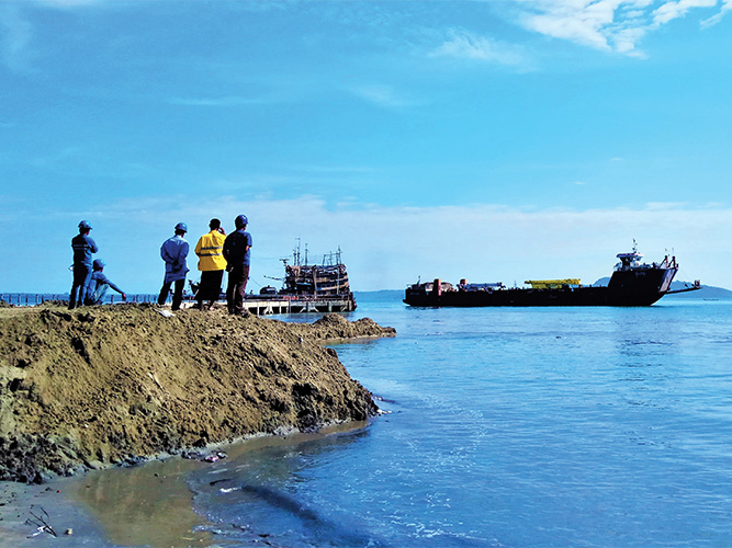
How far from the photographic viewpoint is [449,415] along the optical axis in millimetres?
11409

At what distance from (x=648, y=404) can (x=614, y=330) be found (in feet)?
108

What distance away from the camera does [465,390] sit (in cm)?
1477

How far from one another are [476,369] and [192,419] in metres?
12.7

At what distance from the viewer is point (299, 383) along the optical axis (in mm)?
9933

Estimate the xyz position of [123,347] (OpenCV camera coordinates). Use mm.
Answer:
(-3388, 1036, 8575)

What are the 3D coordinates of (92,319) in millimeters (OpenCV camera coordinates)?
(-3920, 655, 8794)

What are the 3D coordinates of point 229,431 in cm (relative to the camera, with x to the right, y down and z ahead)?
(-188, 218, 854)

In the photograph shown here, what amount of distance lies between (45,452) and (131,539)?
2.29 meters

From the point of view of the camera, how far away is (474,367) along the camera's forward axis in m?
20.2

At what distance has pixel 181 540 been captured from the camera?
5182 millimetres

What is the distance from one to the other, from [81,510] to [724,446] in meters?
8.49

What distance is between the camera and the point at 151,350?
8951mm

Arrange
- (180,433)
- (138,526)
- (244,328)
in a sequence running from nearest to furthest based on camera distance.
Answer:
1. (138,526)
2. (180,433)
3. (244,328)

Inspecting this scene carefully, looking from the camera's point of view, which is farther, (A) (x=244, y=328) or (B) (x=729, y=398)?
(B) (x=729, y=398)

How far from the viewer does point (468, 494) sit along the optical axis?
6.76 meters

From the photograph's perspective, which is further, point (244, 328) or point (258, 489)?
point (244, 328)

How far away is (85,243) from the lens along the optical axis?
10943 mm

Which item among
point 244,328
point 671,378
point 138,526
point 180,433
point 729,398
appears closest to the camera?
point 138,526

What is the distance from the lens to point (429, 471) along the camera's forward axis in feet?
25.1

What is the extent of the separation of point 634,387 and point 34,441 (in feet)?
44.2

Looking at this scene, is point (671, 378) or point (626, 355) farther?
point (626, 355)

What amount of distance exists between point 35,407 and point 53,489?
1281 millimetres
